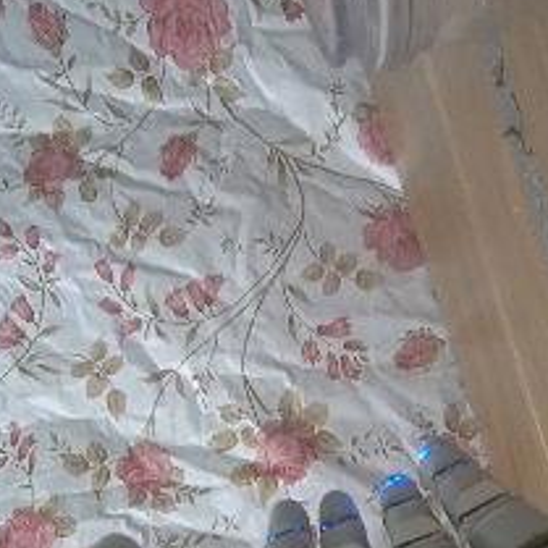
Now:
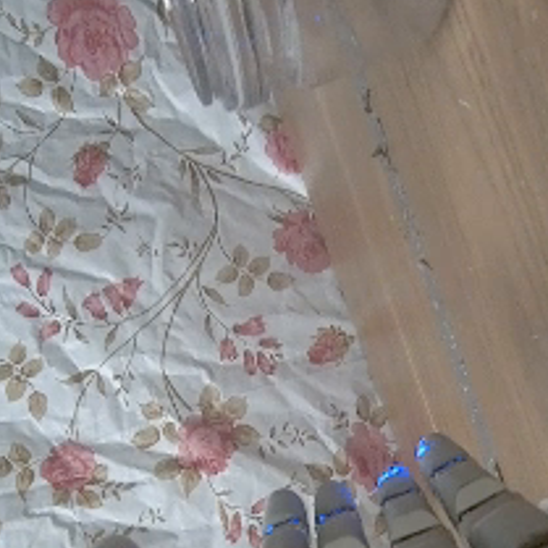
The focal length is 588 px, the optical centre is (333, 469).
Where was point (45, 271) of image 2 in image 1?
[129, 266]
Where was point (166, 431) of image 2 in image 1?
[244, 435]
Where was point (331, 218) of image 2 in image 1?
[429, 212]
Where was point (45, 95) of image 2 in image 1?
[136, 86]
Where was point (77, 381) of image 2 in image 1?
[156, 380]
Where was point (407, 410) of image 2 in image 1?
[507, 424]
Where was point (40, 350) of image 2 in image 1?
[121, 346]
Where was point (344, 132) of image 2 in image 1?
[461, 114]
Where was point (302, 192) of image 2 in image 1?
[395, 185]
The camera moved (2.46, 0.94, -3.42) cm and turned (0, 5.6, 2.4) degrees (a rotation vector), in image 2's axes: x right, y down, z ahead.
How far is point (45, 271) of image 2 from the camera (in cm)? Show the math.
In image 1: (129, 266)
Lens distortion: small, but non-square pixels can throw off triangulation
Depth by eye ≈ 54.1 cm
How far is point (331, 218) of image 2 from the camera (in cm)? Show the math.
In image 1: (429, 212)
Lens distortion: small, but non-square pixels can throw off triangulation
Depth by eye ≈ 49.8 cm
